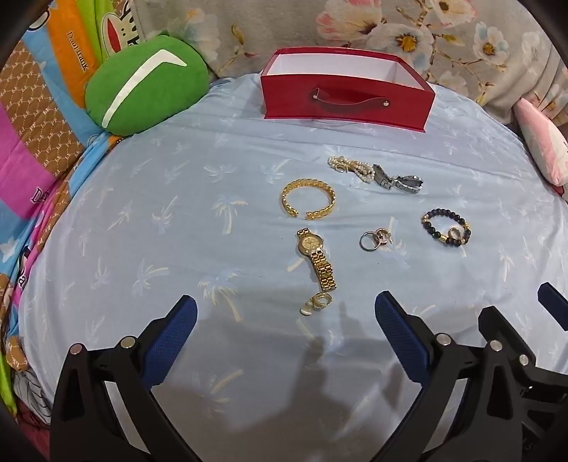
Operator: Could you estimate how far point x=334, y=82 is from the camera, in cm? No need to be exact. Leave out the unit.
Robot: 30
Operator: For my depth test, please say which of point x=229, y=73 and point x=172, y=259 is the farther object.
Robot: point x=229, y=73
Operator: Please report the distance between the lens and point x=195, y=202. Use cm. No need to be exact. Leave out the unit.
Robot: 26
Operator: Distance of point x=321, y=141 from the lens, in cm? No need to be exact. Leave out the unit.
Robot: 31
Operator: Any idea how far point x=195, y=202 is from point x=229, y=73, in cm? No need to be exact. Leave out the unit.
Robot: 53
